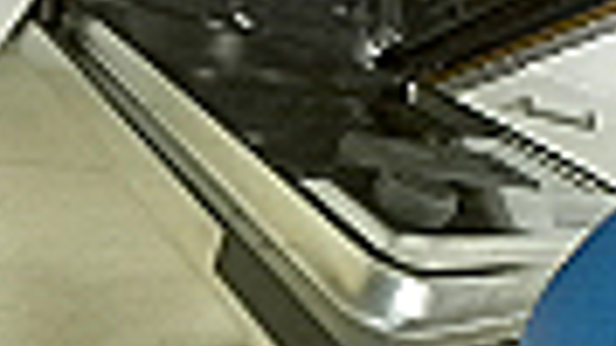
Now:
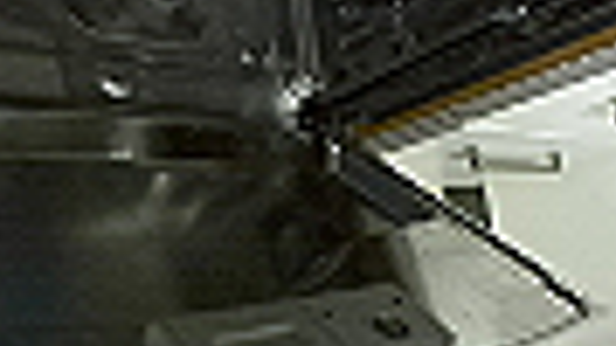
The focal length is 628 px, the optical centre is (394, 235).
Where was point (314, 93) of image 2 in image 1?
[393, 45]
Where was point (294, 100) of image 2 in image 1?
[375, 48]
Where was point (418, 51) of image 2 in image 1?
[492, 5]
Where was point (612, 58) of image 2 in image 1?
out of view
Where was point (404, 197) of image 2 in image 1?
[476, 122]
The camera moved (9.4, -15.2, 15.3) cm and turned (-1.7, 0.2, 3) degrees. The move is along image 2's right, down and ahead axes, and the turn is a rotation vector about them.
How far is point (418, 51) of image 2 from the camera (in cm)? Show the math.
Same point in image 1: (492, 5)
Lens distortion: small
With the camera's turn undone = (492, 5) rotated by (1.7, -0.2, -3) degrees = (478, -21)
Shift in y = -21 - 51 = -72 px
Pixels from centre = -21 - 235 = -256 px
Depth = (focal length * move down - pixels from centre * move ahead) / shift = (628 * (-15.2) - (-256) * 15.3) / (-72) = (-9545.6 - (-3916.8)) / (-72) = -5628.8 / (-72) = 78.2 cm
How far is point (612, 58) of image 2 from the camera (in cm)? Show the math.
Same point in image 1: out of view, so can't triangulate
Depth by eye ≈ 63.6 cm
